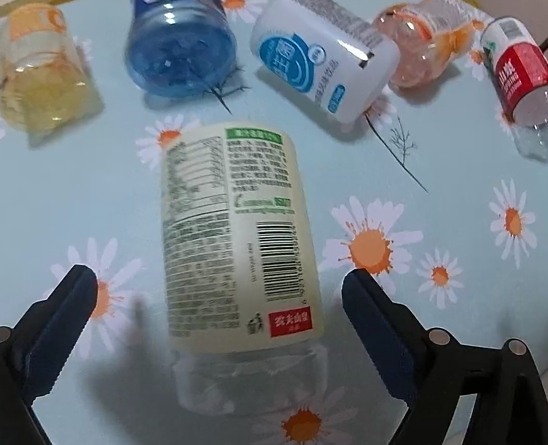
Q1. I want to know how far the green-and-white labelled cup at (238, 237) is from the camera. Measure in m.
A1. 0.10 m

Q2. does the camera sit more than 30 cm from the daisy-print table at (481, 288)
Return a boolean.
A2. false

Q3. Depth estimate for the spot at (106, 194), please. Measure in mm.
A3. 162 mm

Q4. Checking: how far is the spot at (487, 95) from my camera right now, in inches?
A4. 9 in

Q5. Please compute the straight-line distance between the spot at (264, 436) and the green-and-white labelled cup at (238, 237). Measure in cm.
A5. 11 cm

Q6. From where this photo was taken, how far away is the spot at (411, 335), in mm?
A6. 79 mm

